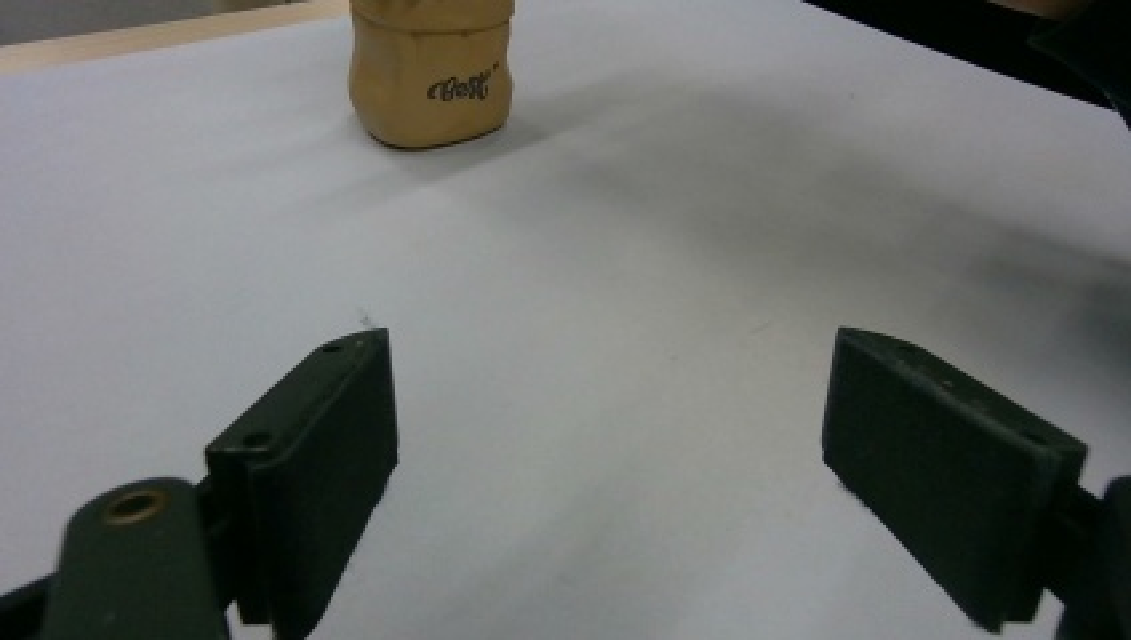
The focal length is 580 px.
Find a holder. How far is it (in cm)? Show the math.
Location: (430, 73)
Opposite edges: (350, 74), (510, 74)
Apparent span = 510 - 350 = 160 px
Actual span ≈ 7.9 cm
Distance = focal length * actual span / apparent span = 580 * 7.9 / 160 = 28.6 cm
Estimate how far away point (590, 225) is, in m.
0.270
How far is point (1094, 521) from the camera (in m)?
0.064
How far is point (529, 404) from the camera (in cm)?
19.7
